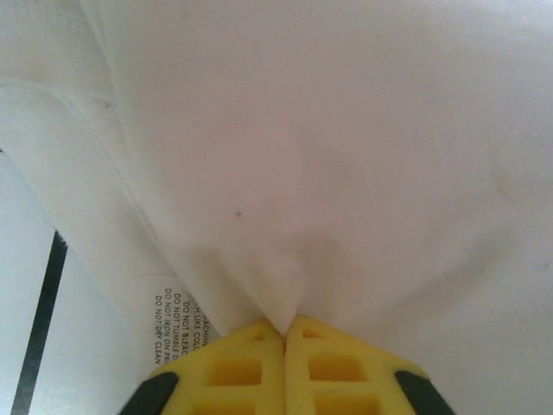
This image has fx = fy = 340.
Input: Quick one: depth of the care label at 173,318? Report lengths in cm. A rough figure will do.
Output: 9 cm
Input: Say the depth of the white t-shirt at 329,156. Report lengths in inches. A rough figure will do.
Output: 4 in
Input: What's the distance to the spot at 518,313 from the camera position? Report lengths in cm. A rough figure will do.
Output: 11 cm
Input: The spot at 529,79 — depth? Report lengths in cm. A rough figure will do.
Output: 11 cm
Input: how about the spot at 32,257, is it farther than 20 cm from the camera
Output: Nope
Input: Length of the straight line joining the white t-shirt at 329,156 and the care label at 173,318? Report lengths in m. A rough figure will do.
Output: 0.06 m
